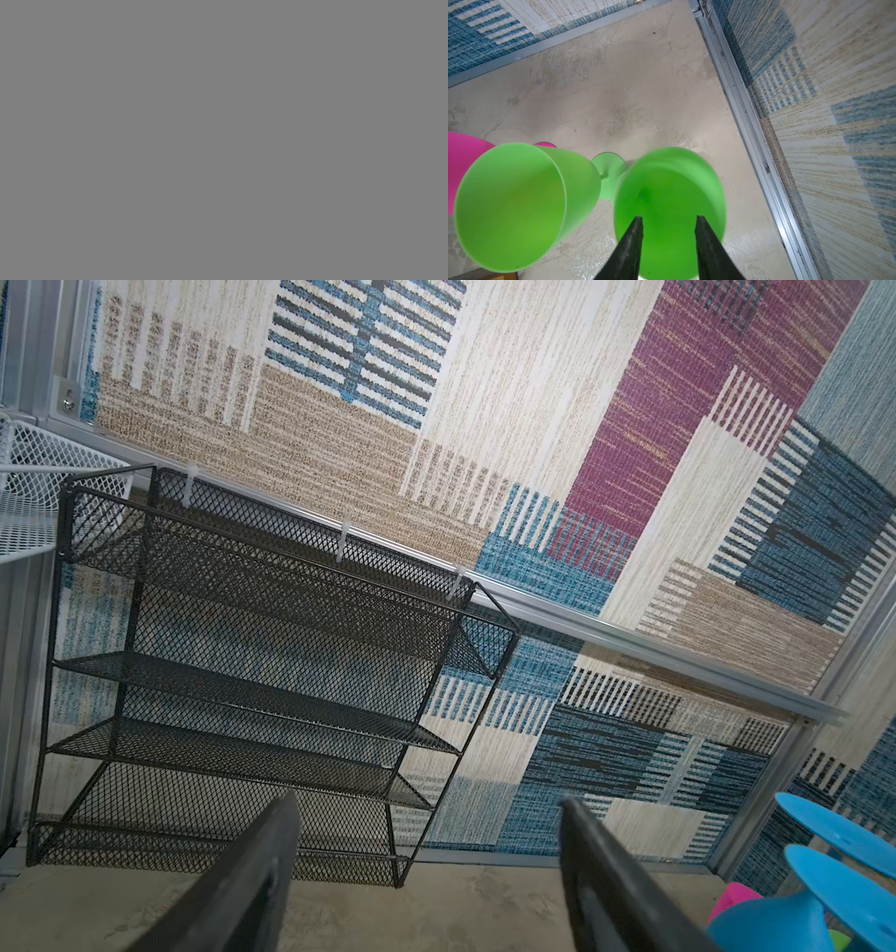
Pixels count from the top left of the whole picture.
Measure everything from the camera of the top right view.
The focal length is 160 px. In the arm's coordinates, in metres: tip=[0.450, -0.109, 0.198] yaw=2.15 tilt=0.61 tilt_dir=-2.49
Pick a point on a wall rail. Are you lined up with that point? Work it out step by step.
Wall rail: pixel (750, 121)
Where the gripper would land, going straight down: (673, 184)
Offset right in the picture ≈ 0.162 m
Offset up in the picture ≈ 0.112 m
Picture right, in the arm's axes = (cos(yaw), sin(yaw)) = (cos(2.15), sin(2.15)) = (-0.547, 0.837)
Picture up, in the arm's axes = (-sin(yaw), cos(yaw)) = (-0.837, -0.547)
Move = offset right * picture right + offset up * picture up = 0.162 * (-0.547, 0.837) + 0.112 * (-0.837, -0.547) = (-0.182, 0.074) m
Target = tip + move = (0.450, -0.109) + (-0.182, 0.074) = (0.268, -0.035) m
Distance to move = sqrt((-0.182)^2 + 0.074^2) = 0.196 m
Lined up (within 0.02 m)? 0.196 >= 0.02, so no
